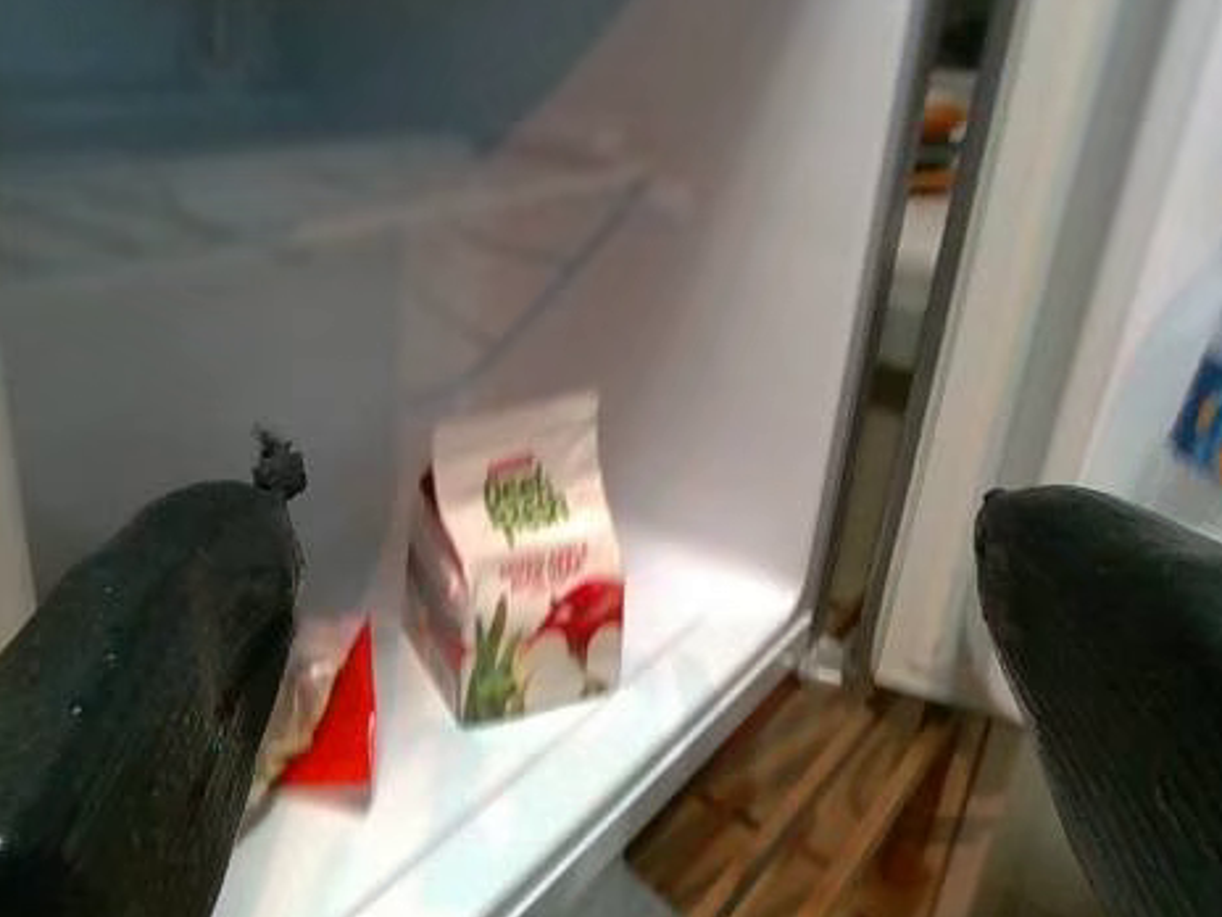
estimated width of the carton at [520, 554] (cm)	8
the carton at [520, 554] depth value (cm)	39
